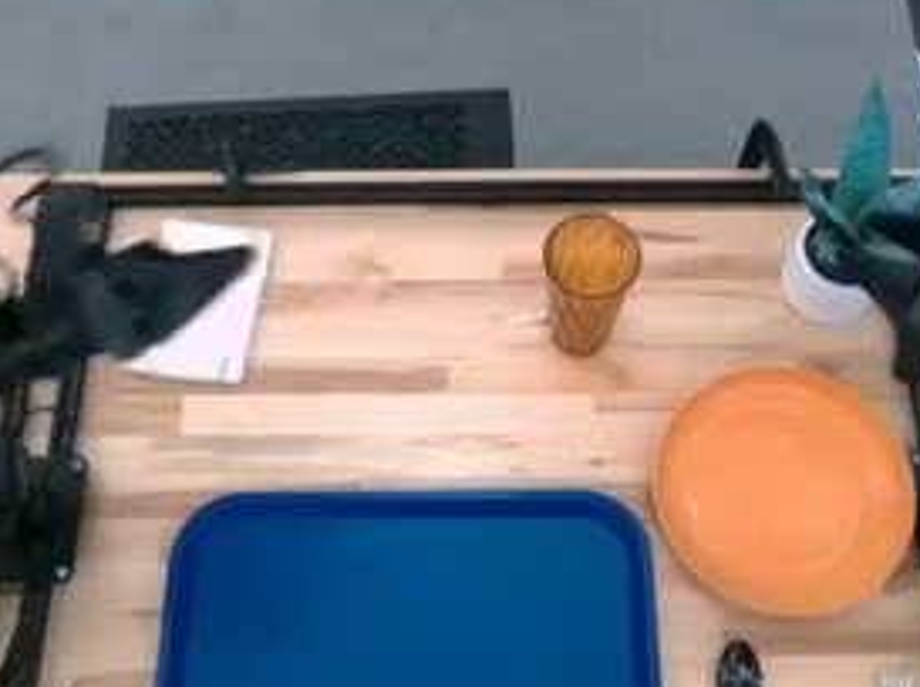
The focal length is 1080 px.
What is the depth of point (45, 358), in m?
0.723
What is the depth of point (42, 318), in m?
0.714
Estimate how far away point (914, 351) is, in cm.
65.5
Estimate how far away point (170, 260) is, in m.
0.778
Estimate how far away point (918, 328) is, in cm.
64.6
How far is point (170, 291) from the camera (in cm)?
71.0
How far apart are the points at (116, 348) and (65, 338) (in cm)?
7.9
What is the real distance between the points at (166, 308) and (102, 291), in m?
0.062
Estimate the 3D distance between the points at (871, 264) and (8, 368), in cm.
58.1
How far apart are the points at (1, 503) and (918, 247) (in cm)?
75.4
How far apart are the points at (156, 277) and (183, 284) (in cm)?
1.9
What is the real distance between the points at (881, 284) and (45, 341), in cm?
55.9
